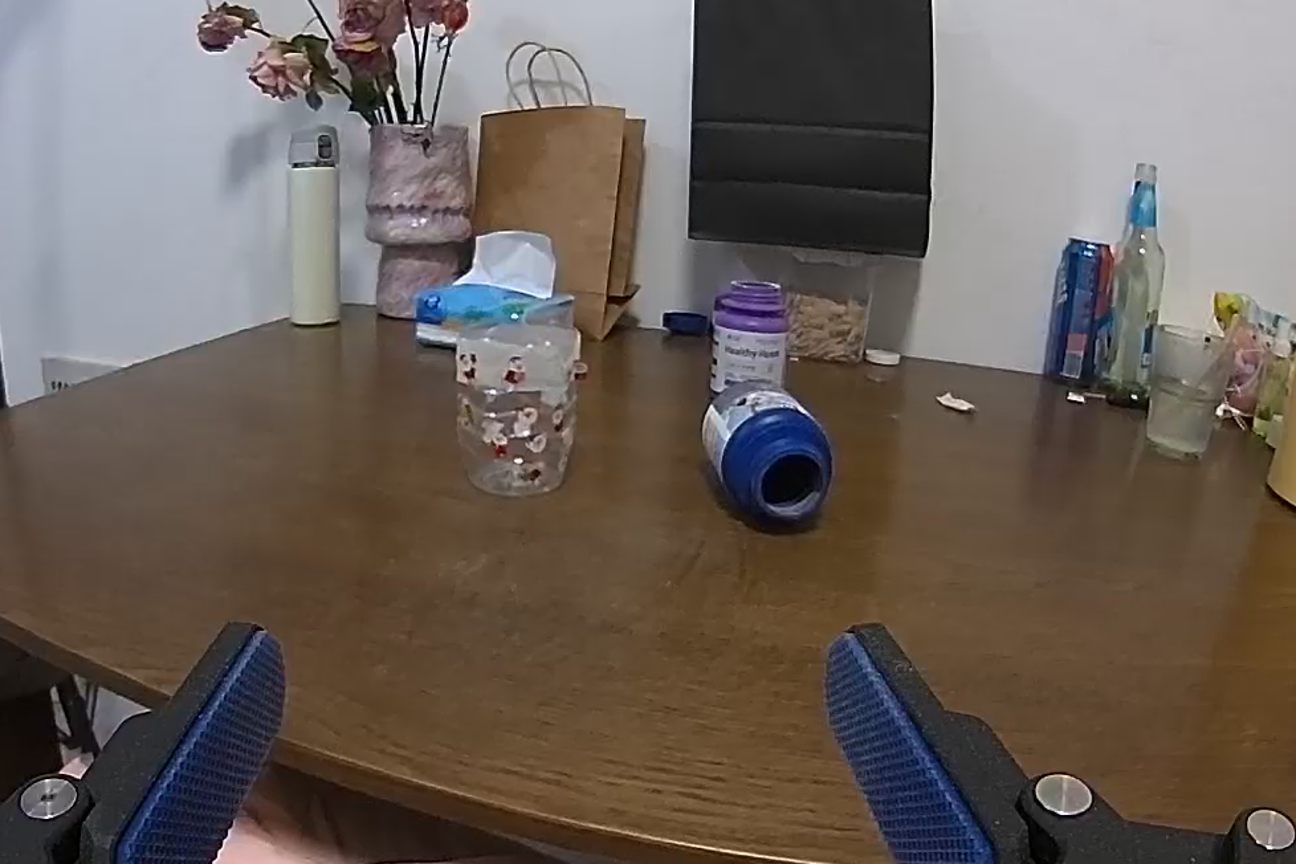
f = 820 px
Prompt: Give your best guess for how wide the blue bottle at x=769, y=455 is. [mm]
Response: I'd say 61 millimetres.

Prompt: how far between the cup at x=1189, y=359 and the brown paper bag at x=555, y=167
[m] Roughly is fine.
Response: I'd say 0.69 metres.

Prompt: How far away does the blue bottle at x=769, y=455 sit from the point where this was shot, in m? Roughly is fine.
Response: Around 0.41 metres.

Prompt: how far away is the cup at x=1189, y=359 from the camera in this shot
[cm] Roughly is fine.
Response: Approximately 54 centimetres.

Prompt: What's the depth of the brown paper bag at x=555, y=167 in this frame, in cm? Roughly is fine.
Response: The camera is 91 centimetres from the brown paper bag at x=555, y=167.

